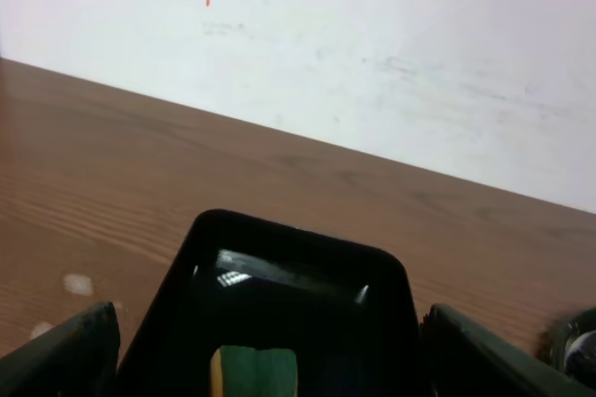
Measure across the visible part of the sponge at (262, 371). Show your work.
Actual span ≈ 4.9 cm
Edge pixels: (221, 371), (296, 371)
Apparent span = 296 − 221 = 75 px
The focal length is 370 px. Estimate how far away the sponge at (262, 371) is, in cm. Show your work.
Depth = focal length × actual span / apparent span = 370 × 4.9 / 75 = 24.2 cm
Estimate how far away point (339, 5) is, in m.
0.51
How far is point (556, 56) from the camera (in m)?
0.51
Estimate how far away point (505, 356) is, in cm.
6.6
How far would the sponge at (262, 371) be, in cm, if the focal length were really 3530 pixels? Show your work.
Depth = focal length × actual span / apparent span = 3530 × 4.9 / 75 = 230.6 cm
